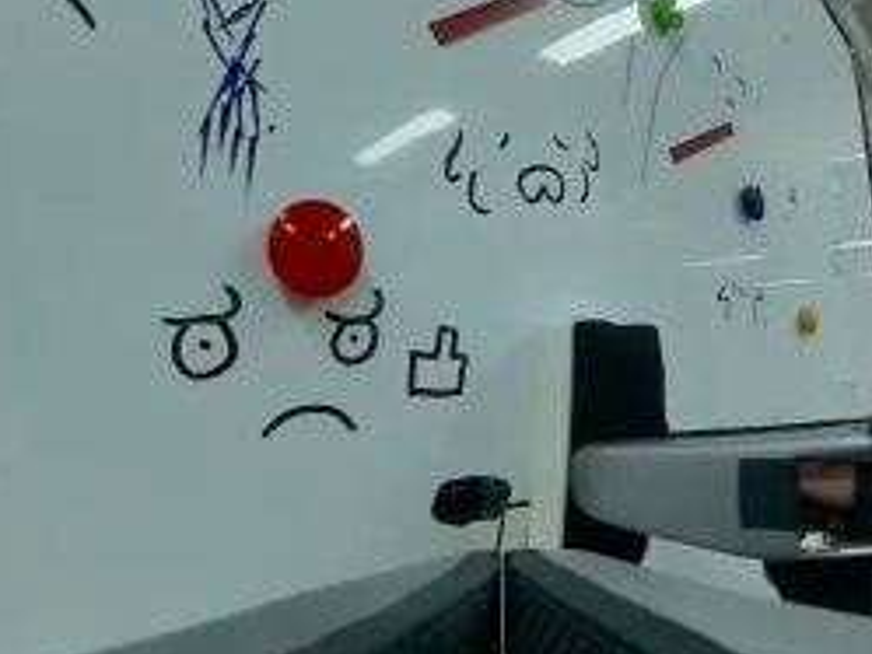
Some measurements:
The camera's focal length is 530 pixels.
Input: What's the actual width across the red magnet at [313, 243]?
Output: About 2.8 cm, judging by the image.
